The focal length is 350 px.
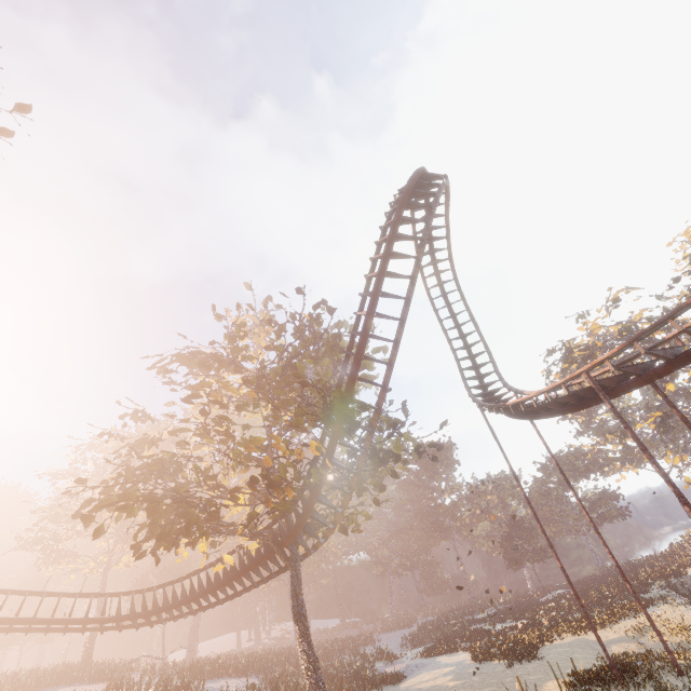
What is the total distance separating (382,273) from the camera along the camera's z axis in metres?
14.0

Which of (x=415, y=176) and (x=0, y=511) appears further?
(x=0, y=511)

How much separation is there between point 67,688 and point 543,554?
173ft

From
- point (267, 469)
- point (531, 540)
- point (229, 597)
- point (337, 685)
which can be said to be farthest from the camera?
point (531, 540)

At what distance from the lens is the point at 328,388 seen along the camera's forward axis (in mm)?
16953

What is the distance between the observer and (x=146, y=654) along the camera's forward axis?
33.5 metres

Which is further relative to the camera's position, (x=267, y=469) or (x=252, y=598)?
(x=252, y=598)

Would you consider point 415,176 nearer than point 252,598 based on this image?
Yes

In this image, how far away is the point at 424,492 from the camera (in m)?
67.0

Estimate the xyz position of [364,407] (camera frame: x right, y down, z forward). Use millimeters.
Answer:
(704, 2313, 12875)

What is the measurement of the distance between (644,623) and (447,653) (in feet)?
46.1

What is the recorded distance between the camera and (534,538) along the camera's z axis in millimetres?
46875

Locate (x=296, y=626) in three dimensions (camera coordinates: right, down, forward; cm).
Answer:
(-205, 1174, 1442)

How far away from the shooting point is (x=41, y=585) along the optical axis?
5094 centimetres

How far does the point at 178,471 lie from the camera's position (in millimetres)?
14797

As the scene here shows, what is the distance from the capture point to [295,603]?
1483 centimetres

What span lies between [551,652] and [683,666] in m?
8.72

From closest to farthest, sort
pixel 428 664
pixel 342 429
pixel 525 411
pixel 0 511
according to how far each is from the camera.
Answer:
pixel 342 429, pixel 525 411, pixel 428 664, pixel 0 511

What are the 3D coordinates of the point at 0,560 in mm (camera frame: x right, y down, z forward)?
(-54976, 34328, 55062)

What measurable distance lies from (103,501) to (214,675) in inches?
1130

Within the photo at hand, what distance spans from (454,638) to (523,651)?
14.4m

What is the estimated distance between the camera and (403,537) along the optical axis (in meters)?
73.9

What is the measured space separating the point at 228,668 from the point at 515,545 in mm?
29686
